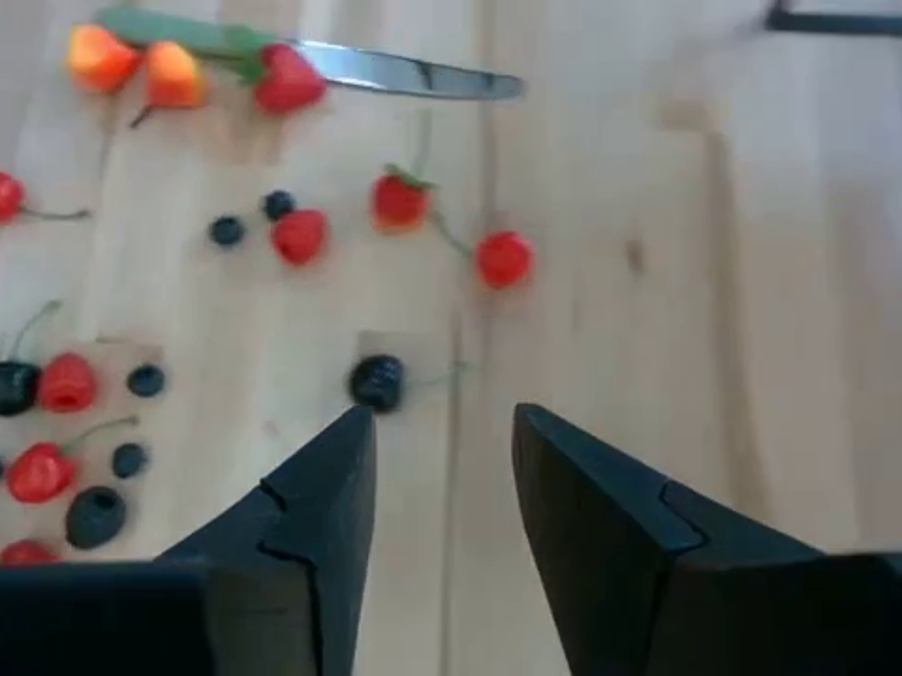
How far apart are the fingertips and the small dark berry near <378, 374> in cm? 15.1
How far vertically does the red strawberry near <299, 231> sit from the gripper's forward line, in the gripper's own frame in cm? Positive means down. -0.4
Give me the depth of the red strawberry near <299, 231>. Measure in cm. 27.1
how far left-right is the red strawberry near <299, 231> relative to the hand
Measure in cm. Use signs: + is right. -5.5
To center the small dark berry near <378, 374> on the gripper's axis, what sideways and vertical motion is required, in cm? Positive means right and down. [-2.0, 5.0]
